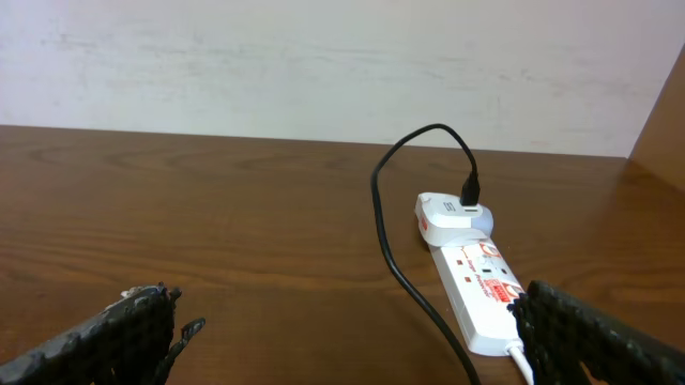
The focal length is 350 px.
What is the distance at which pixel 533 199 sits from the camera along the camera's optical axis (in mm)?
502

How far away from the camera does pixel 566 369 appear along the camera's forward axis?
0.07m

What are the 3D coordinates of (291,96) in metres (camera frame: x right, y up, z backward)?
(-0.080, 0.160, -0.588)

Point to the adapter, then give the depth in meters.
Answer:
[455,214], 0.347 meters

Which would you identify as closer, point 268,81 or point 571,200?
point 571,200

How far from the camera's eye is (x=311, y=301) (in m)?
0.32

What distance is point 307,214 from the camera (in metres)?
0.43

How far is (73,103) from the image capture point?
0.58m

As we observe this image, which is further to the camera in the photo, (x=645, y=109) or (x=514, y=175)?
(x=645, y=109)

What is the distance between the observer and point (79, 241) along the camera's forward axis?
0.36m

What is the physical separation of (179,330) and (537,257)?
1.226 ft

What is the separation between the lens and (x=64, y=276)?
32.1 cm

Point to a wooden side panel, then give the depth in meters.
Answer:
(663, 118), 0.596 meters

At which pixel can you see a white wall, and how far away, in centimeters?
[320, 64], 56.3 centimeters

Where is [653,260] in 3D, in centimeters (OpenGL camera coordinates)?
(36.6, -8.1, -40.0)

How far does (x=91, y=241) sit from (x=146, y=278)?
9.5cm

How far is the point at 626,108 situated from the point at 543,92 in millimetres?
163

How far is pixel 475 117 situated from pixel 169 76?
525 millimetres

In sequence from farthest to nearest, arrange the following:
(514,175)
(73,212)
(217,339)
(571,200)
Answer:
1. (514,175)
2. (571,200)
3. (73,212)
4. (217,339)

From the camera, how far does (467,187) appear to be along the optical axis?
0.35 meters
